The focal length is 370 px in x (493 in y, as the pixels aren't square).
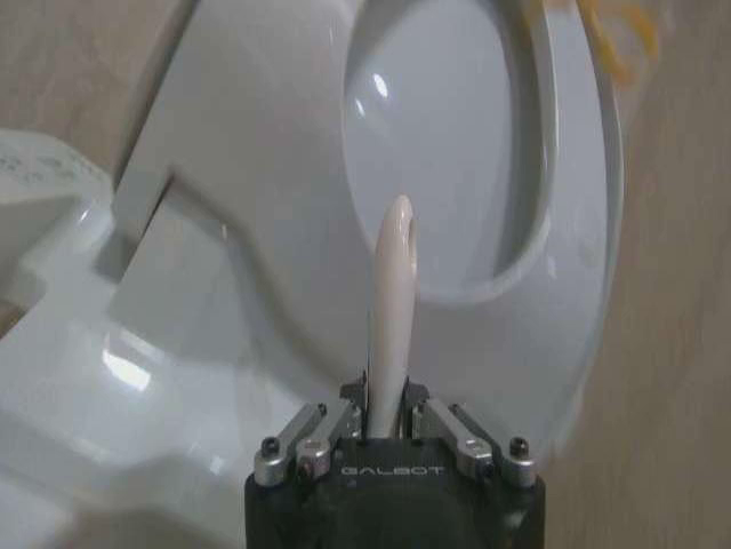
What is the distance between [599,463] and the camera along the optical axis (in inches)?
23.54

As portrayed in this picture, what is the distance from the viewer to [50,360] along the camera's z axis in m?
0.217

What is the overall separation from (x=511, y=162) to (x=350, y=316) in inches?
9.22

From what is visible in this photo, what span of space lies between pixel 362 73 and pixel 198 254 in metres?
0.189

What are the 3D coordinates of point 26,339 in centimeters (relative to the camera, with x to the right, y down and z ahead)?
(-20.2, 2.6, 21.9)

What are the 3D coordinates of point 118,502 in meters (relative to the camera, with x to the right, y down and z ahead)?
(-0.138, 0.092, 0.204)

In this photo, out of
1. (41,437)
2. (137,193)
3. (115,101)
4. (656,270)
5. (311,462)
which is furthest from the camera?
(656,270)

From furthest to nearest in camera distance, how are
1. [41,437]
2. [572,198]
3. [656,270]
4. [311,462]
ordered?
[656,270], [572,198], [41,437], [311,462]

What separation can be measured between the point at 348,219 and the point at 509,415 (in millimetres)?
186

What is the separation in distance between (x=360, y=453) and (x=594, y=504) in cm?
61.2

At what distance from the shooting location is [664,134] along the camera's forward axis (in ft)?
2.470

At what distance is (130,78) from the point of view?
1.637 ft

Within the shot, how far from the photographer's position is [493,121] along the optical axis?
391 mm

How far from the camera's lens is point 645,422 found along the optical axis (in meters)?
0.566

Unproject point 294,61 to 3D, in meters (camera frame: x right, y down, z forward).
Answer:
(-0.048, -0.106, 0.238)

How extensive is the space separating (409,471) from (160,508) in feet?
0.517

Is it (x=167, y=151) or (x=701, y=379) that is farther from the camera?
(x=701, y=379)

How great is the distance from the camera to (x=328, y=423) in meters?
0.140

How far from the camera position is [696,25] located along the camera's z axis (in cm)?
79.6

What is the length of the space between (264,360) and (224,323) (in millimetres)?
34

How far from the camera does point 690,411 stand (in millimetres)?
526
